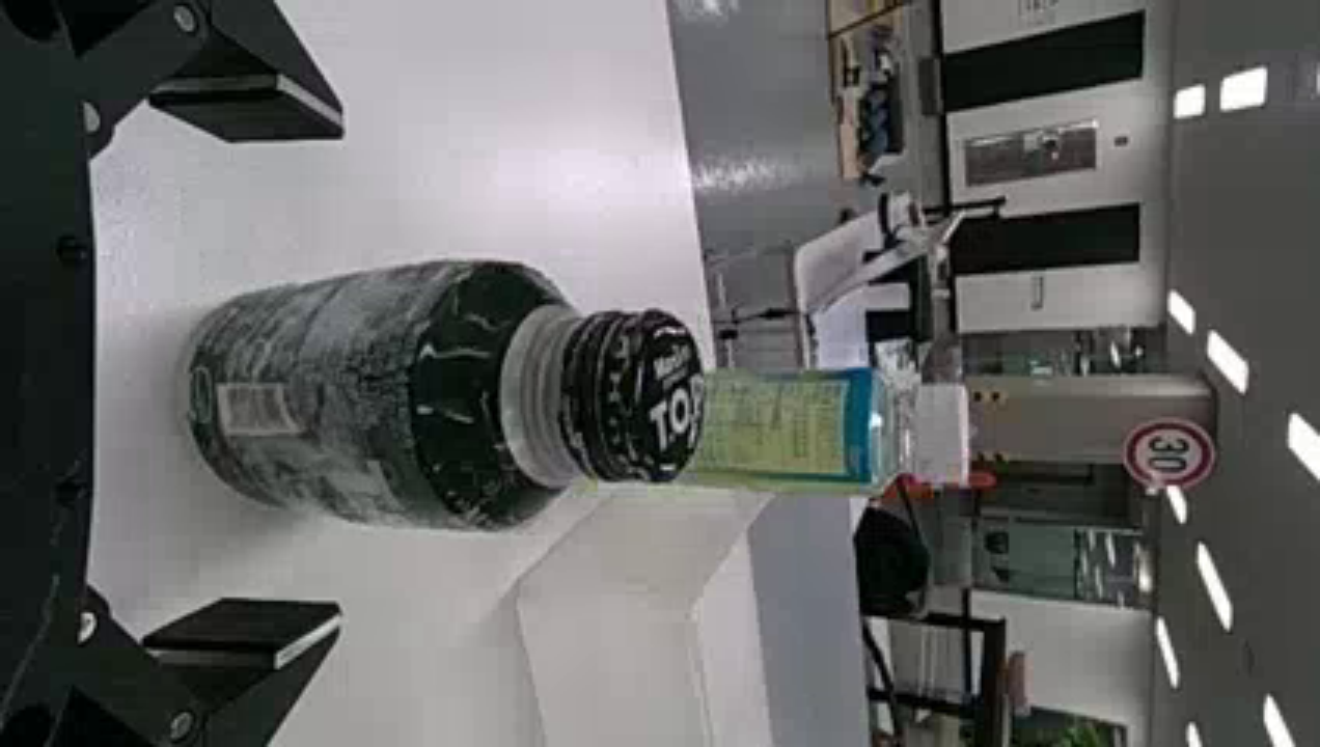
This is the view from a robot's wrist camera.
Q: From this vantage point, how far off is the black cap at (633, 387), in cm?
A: Its depth is about 13.5 cm.
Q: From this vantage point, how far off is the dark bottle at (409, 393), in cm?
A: Its depth is about 13.8 cm.
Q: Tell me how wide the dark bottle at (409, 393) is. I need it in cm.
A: Maybe 6.1 cm.
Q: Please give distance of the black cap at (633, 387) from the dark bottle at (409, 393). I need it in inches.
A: Straight line: 1.8 in.
